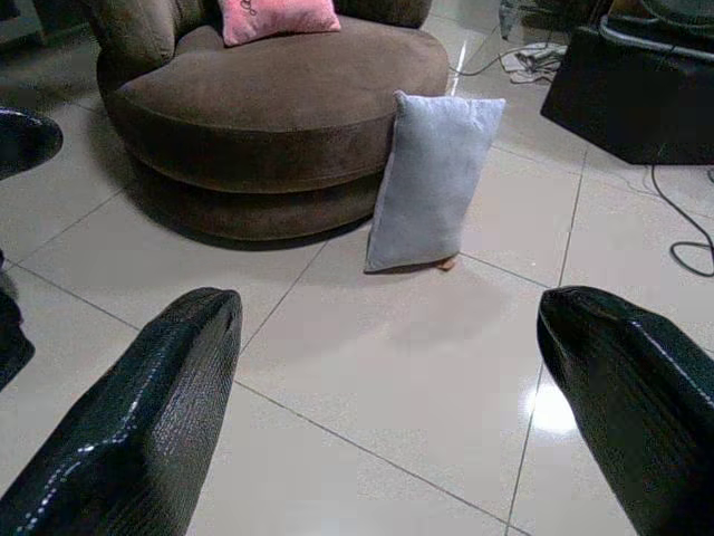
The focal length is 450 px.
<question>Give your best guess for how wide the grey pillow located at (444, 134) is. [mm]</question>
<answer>About 198 mm.</answer>
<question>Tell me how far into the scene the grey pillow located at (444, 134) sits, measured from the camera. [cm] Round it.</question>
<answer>About 91 cm.</answer>
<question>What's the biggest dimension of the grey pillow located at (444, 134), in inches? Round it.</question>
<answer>About 14 in.</answer>
